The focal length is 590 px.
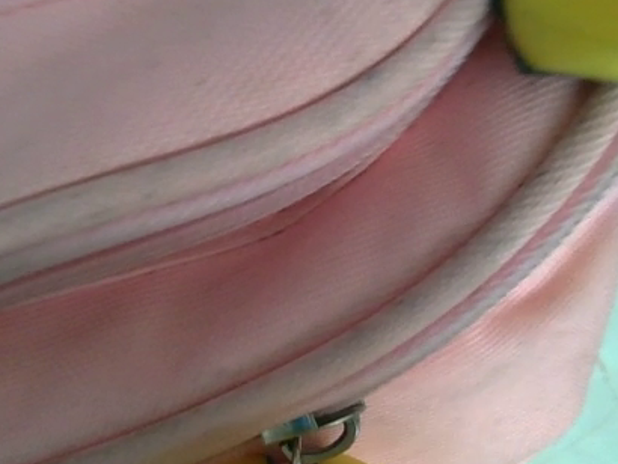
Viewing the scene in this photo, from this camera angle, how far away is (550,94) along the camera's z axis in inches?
3.00

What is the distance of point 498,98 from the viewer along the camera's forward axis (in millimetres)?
78

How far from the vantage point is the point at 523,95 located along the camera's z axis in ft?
0.253

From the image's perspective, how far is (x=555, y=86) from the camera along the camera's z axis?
76mm

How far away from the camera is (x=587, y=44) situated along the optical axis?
0.209 feet

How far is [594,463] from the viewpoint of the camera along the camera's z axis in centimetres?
26.4
